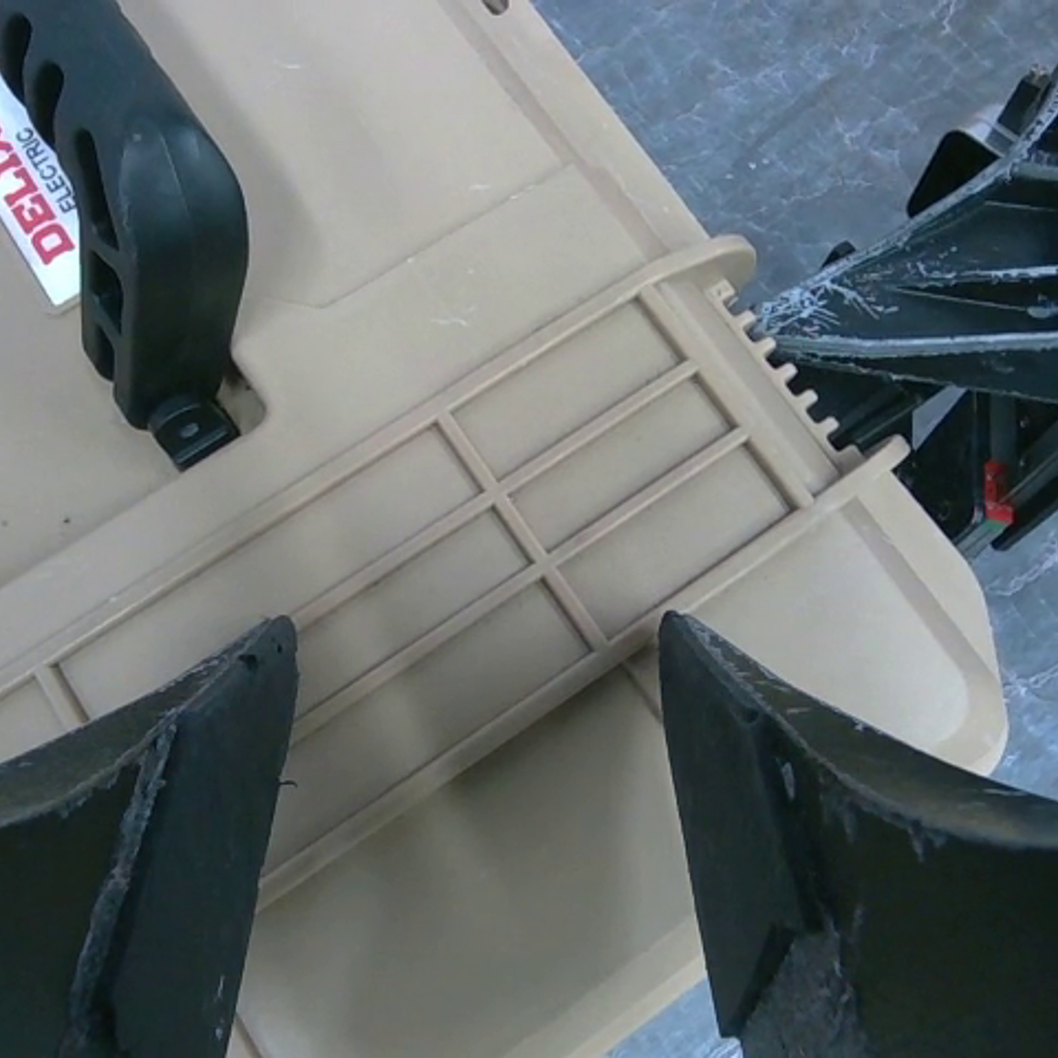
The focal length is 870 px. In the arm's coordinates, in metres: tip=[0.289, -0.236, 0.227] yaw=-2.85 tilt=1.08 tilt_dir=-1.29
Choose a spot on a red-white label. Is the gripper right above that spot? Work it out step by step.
Red-white label: at (16, 166)
Going straight down, the gripper lands at: (475, 647)
Error right in the picture ≈ -0.102 m
Error up in the picture ≈ 0.109 m
Picture right, in the arm's axes = (cos(yaw), sin(yaw)) = (cos(-2.85), sin(-2.85)) = (-0.958, -0.287)
Picture up, in the arm's axes = (-sin(yaw), cos(yaw)) = (0.287, -0.958)
Move = error right × picture right + error up × picture up = -0.102 × (-0.958, -0.287) + 0.109 × (0.287, -0.958) = (0.129, -0.075) m
Goal = tip + move = (0.289, -0.236) + (0.129, -0.075) = (0.418, -0.311) m
Distance to move = √(0.129² + (-0.075)²) = 0.149 m
Lined up (within 0.02 m)? 0.149 ≥ 0.02, so no
